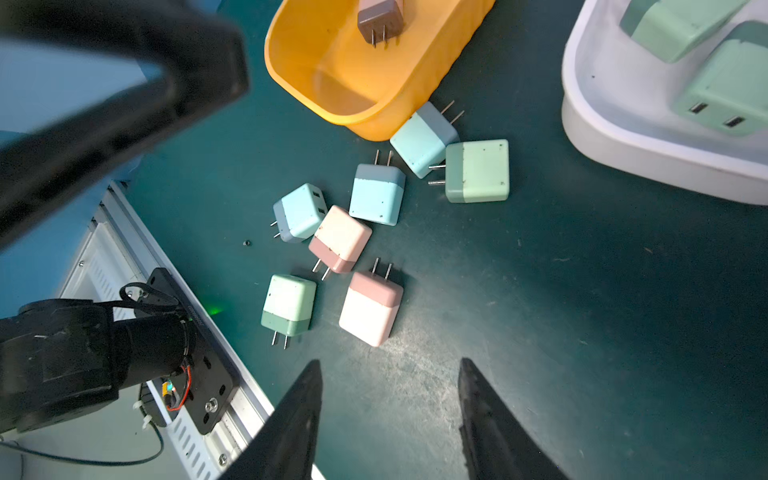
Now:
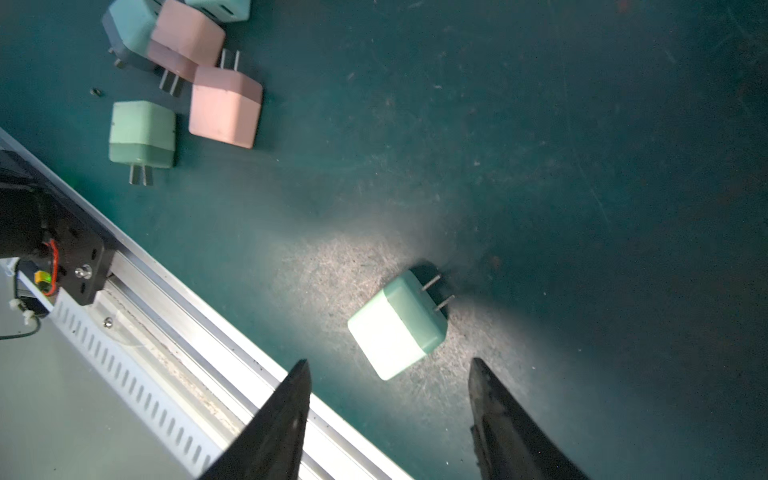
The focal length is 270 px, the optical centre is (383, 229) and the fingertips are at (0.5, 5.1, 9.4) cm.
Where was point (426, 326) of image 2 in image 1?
out of view
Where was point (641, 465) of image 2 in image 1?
out of view
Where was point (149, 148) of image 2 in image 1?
[297, 323]
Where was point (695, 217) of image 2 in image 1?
out of view
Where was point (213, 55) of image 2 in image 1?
[360, 251]
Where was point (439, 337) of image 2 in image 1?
out of view
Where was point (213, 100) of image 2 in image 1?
[366, 307]
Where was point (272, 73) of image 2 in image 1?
[411, 278]
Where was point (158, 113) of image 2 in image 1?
[307, 290]
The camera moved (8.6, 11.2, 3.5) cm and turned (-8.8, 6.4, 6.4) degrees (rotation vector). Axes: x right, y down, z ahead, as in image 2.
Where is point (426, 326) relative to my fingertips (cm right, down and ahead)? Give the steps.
Same point in image 1: out of view, so can't triangulate
Depth ≈ 14.9 cm
Right of the camera ≈ 2.4 cm
Down from the camera ≈ 5.0 cm
From the fingertips = (right, down, depth) - fingertips = (2.4, 5.0, 14.9) - (0.5, 5.1, 9.4) = (1.9, -0.1, 5.5) cm
Would the fingertips close on that exact spot? no
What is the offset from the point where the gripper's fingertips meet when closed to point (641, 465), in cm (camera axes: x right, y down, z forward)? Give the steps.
Same point in image 1: out of view, so can't triangulate
Depth ≈ 14.4 cm
Right of the camera ≈ 13.8 cm
Down from the camera ≈ 11.8 cm
From the fingertips = (right, down, depth) - fingertips = (13.8, 11.8, 14.4) - (0.5, 5.1, 9.4) = (13.3, 6.7, 5.0) cm
Would the fingertips close on that exact spot? no
